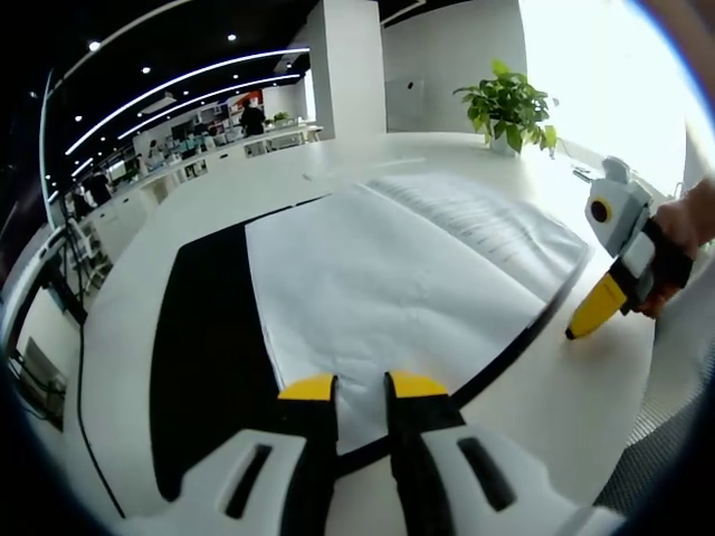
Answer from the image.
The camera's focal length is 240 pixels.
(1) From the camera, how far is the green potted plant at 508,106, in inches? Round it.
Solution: Around 21 in.
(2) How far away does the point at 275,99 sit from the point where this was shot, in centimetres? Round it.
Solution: The depth is 511 cm.
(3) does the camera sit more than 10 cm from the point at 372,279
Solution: yes
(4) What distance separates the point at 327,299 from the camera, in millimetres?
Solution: Maybe 171 mm.
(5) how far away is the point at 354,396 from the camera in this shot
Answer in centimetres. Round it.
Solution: Close to 11 cm.
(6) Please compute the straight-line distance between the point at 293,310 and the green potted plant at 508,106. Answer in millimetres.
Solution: Roughly 863 mm in a straight line.
